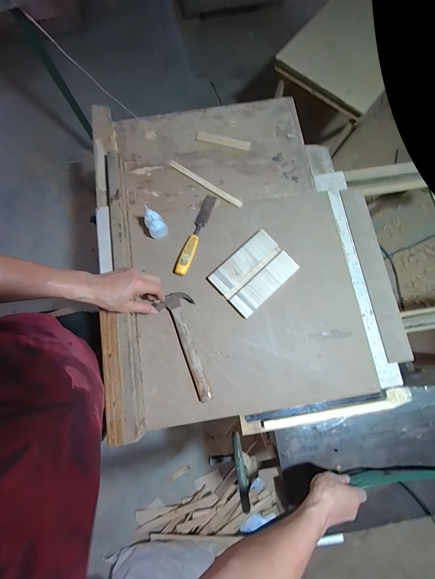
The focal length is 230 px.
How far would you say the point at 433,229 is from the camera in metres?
1.58

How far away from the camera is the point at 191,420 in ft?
1.73

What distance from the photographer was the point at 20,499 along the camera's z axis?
0.595 feet

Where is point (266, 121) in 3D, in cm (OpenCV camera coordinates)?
(15.0, -51.3, 70.0)

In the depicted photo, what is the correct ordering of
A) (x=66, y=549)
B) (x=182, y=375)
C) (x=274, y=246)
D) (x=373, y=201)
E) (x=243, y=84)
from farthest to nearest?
(x=243, y=84) → (x=373, y=201) → (x=274, y=246) → (x=182, y=375) → (x=66, y=549)

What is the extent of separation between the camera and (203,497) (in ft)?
4.00

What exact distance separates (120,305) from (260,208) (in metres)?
0.45

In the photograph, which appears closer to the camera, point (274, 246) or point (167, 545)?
point (274, 246)

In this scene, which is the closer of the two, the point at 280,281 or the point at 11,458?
the point at 11,458

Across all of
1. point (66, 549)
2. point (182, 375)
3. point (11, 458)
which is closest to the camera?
point (11, 458)

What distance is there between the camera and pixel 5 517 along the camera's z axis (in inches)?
6.59

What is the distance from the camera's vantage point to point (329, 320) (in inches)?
22.55

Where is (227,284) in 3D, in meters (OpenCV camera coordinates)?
(0.026, -0.013, 0.578)

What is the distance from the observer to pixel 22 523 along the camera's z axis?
7.06 inches

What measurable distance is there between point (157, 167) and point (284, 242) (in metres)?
0.43

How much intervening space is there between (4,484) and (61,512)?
0.07 m

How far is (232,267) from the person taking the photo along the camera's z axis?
0.58 meters

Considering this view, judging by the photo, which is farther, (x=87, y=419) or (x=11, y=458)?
(x=87, y=419)

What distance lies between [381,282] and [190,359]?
20.05 inches

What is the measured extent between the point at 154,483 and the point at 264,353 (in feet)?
4.15

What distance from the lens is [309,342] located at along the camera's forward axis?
0.56 m

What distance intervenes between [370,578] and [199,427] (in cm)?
99.4

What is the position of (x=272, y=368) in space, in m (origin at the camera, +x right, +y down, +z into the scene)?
(0.132, 0.190, 0.550)
